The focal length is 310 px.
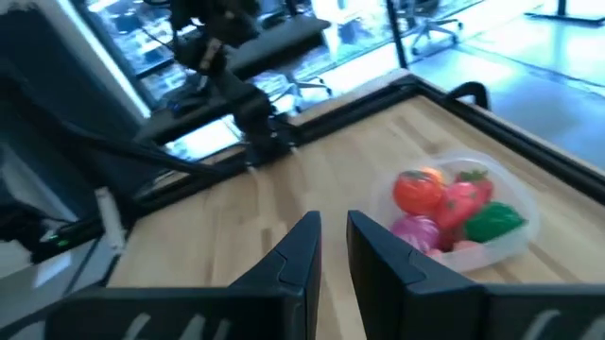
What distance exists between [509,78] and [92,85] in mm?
3713

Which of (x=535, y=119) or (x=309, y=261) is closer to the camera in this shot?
(x=309, y=261)

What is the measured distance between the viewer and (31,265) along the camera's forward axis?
758mm

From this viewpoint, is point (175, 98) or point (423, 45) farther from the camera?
point (423, 45)

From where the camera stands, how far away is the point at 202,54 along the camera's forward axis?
45.7 centimetres

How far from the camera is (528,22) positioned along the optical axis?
2.86m

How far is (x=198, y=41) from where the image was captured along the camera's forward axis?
0.44 m

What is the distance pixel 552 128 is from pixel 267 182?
1.86m

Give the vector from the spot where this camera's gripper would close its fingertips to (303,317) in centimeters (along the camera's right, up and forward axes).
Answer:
(-1.2, -0.9, -5.0)

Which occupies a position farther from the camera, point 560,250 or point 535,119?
point 535,119

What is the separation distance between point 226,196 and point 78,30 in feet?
11.02

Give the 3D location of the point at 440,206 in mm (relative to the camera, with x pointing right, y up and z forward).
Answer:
(154, -40, 362)

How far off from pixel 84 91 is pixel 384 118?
3.31 metres

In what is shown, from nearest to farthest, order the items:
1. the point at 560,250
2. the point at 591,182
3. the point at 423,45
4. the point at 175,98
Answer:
1. the point at 560,250
2. the point at 591,182
3. the point at 175,98
4. the point at 423,45

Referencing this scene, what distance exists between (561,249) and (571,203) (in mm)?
68

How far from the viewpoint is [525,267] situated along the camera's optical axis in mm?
315

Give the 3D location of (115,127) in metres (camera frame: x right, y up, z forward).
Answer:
(-1.998, 0.462, 3.146)

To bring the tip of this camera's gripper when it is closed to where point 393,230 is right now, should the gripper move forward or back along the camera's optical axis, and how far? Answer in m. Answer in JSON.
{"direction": "forward", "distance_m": 0.264}

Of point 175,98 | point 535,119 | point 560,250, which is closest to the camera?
point 560,250

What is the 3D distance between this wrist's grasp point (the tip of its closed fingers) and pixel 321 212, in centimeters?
39.7

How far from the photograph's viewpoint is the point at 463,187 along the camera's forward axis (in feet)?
1.19

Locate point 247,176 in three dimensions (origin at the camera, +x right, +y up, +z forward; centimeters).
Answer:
(-14.0, -0.7, 68.9)

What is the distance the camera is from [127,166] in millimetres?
725

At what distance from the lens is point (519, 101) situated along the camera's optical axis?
205.2cm

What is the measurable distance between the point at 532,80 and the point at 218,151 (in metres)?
2.35

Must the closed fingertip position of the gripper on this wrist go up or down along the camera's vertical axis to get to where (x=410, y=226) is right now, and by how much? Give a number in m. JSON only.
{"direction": "down", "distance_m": 0.045}

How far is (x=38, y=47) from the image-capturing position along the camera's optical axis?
2642 millimetres
